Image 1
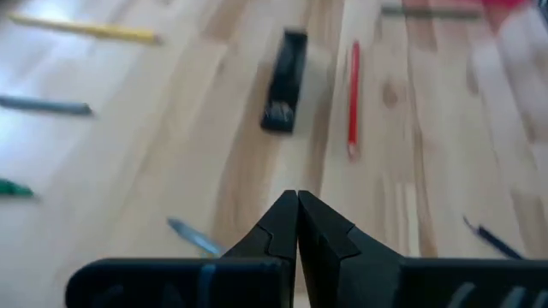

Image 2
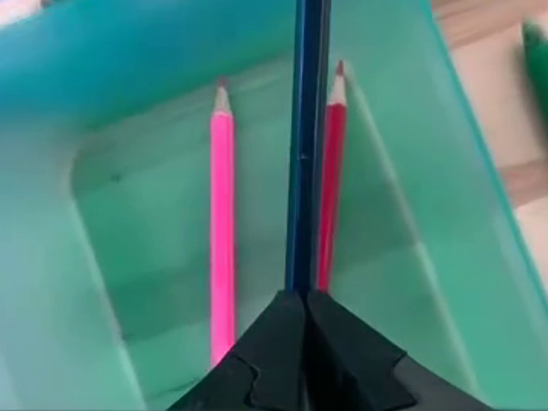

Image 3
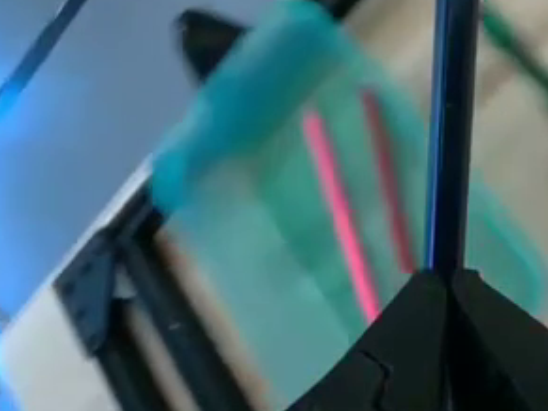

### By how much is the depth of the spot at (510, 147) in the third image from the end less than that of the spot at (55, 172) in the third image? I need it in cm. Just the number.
165.7

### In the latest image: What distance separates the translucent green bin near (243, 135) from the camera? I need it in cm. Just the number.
36.8

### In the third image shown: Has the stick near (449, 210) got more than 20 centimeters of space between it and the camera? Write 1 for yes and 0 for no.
0

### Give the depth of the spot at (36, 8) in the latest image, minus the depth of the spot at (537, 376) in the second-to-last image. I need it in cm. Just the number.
189.7

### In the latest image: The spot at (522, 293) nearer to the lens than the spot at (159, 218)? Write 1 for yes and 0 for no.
1

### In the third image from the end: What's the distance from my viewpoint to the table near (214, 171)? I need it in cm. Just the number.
24.7

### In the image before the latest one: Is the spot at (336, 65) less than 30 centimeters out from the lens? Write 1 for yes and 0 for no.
1

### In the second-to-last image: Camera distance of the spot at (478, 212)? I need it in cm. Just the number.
16.9

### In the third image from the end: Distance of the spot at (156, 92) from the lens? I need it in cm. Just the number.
28.5

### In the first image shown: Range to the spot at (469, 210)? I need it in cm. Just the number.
25.4

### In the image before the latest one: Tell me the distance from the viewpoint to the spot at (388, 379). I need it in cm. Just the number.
6.5

